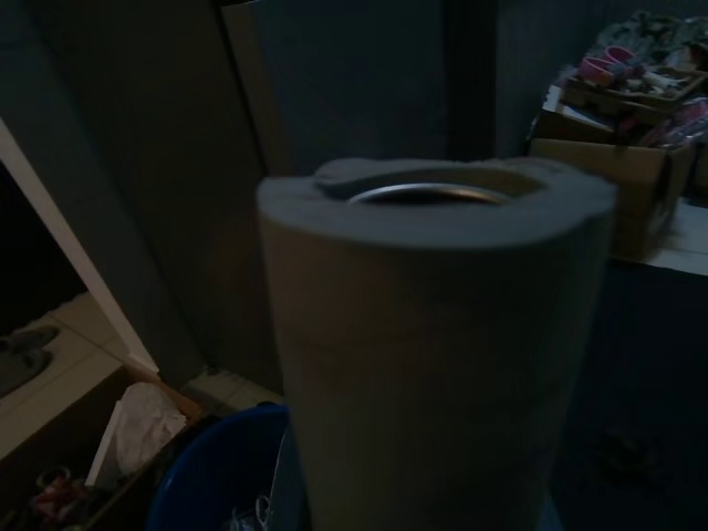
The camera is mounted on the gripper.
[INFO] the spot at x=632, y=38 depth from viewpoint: 1575mm.
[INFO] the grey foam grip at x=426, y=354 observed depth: 67mm.
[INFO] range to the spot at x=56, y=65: 806mm.
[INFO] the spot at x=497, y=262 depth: 61mm.
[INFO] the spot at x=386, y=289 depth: 64mm.
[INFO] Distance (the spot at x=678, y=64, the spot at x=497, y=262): 1840mm.
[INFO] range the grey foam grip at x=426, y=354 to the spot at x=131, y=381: 1089mm.
